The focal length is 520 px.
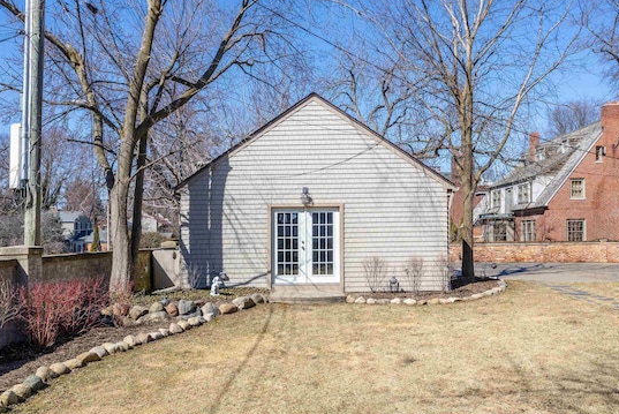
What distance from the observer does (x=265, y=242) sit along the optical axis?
12706 mm

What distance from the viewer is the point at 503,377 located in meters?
6.02

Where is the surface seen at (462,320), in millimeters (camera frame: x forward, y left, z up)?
(9653, -2809, -2069)

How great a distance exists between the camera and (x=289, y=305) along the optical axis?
445 inches

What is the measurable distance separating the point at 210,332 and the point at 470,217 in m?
9.31

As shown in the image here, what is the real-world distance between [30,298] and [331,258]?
6.97 metres

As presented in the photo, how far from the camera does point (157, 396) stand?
5.44 m

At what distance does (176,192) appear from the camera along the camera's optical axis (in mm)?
12769

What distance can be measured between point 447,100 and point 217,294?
30.4ft

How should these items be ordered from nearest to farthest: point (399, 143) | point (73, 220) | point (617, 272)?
point (617, 272)
point (399, 143)
point (73, 220)

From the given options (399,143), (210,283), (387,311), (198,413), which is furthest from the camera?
(399,143)

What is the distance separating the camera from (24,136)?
25.9ft

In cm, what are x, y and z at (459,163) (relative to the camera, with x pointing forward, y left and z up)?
(1608, -462, 136)

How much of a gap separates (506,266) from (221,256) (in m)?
14.5

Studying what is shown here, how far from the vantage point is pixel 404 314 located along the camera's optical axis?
33.9 feet

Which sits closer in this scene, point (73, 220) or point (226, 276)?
point (226, 276)

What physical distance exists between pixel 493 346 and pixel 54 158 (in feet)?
33.8

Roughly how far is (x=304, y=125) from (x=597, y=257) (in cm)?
1870

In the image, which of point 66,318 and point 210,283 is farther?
point 210,283

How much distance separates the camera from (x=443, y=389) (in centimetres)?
562

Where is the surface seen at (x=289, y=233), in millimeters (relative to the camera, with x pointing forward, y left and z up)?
(12789, 488, -651)

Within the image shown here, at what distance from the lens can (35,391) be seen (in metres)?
5.58

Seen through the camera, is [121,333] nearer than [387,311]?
Yes
